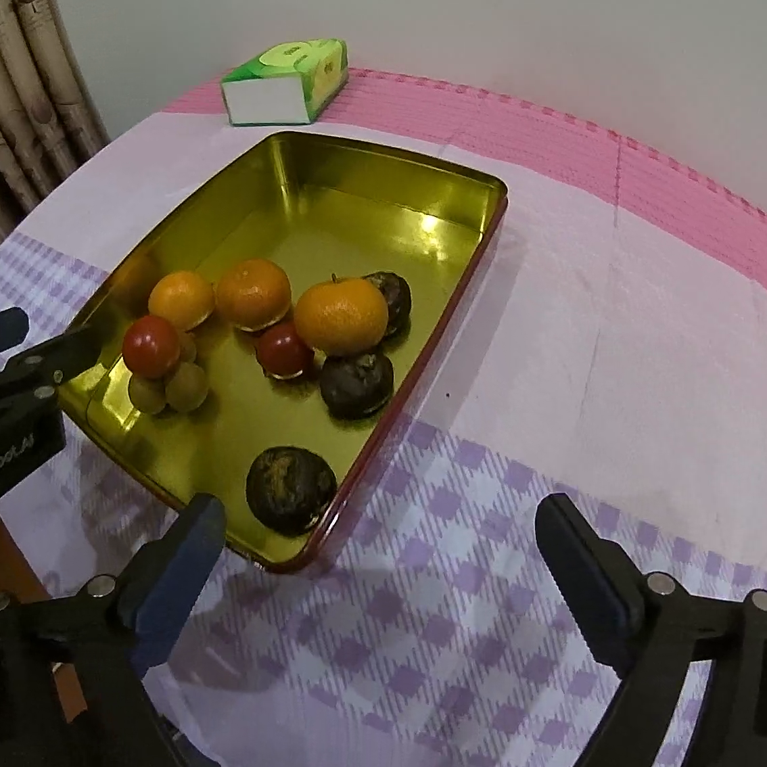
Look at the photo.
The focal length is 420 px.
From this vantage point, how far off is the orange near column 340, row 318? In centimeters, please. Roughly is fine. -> Close to 18 centimeters.
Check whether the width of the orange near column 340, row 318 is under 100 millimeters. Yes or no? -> yes
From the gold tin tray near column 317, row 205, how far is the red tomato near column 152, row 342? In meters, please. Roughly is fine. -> Around 0.16 meters, point to point.
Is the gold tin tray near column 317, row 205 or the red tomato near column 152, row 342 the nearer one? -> Closer: the red tomato
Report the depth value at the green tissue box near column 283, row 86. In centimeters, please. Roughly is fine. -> Maybe 32 centimeters.
